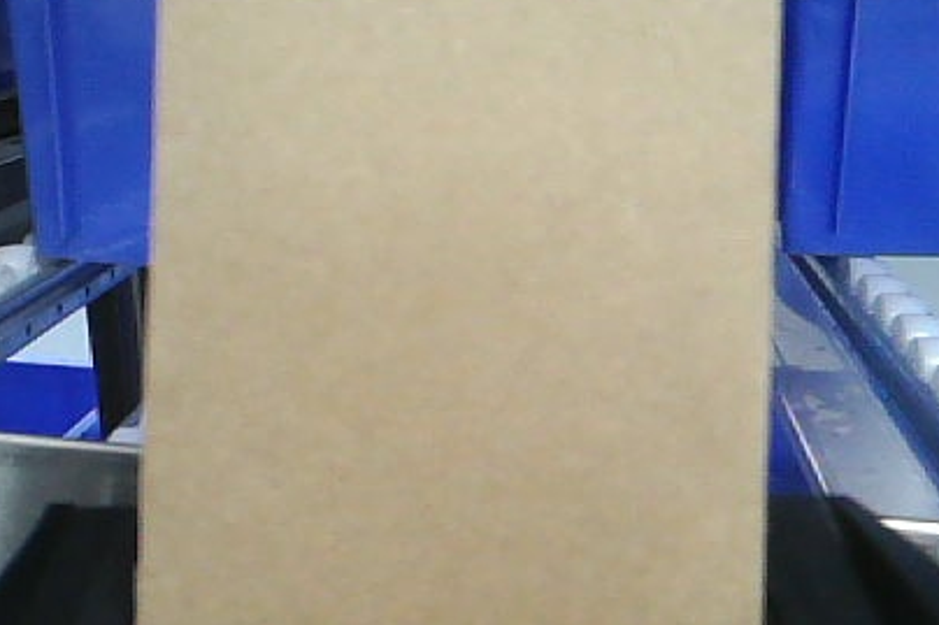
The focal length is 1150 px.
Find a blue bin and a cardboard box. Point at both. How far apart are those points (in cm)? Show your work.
Blue bin: at (75, 94), depth: about 59.7 cm
Cardboard box: at (472, 254), depth: about 8.8 cm
Offset in the image plane: about 20.8 cm
Depth offset = 59.7 - 8.8 = 50.9 cm
Distance = sqrt(offset in the image plane^2 + depth offset^2) = sqrt(20.8^2 + 50.9^2) = 55.0 cm
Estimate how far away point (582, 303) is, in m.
0.09
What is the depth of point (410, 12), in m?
0.09
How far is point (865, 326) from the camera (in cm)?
71.9
